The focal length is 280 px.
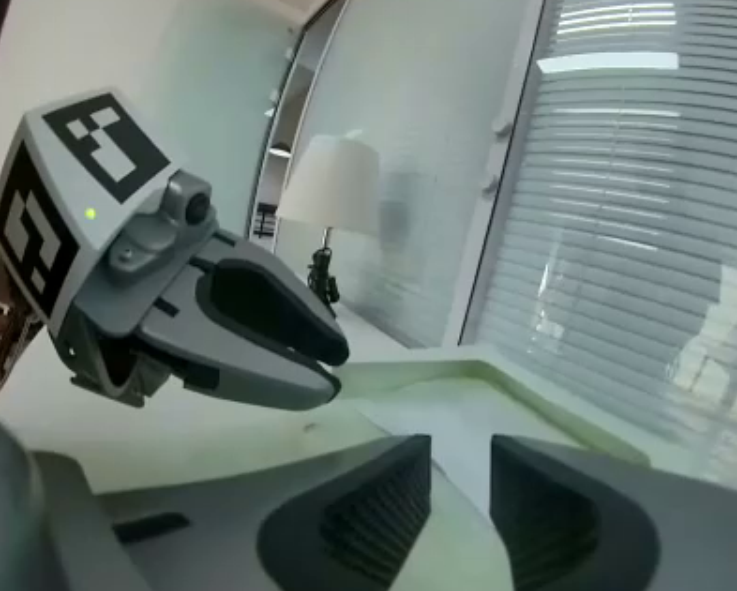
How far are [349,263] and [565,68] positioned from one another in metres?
0.565

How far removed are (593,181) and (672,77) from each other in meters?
0.165

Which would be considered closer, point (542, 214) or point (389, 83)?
point (542, 214)

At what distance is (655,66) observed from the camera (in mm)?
162

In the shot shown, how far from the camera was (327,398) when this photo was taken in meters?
0.148

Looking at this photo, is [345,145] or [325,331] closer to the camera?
[325,331]

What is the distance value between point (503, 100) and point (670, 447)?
0.482m

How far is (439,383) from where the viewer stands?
1.040 feet

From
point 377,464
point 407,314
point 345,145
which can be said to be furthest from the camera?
point 407,314

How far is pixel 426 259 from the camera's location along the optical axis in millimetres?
476

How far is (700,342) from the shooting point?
155mm

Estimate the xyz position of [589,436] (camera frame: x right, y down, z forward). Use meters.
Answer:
(0.203, 0.140, 0.199)

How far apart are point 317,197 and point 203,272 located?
1.088 ft

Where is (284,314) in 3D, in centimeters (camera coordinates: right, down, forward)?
(-5.3, 1.2, 18.5)

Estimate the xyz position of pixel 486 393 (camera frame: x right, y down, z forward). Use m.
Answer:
(0.131, 0.114, 0.296)

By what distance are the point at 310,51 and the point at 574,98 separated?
1787 mm

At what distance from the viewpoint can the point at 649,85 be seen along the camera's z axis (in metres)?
0.174

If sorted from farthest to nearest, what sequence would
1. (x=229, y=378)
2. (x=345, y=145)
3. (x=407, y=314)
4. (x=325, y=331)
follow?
(x=407, y=314) → (x=345, y=145) → (x=325, y=331) → (x=229, y=378)

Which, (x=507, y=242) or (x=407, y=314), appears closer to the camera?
(x=507, y=242)

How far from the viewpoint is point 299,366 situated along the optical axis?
0.467 feet

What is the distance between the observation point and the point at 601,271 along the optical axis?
24.6 cm

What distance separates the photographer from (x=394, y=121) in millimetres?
550

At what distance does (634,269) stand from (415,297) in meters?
0.352
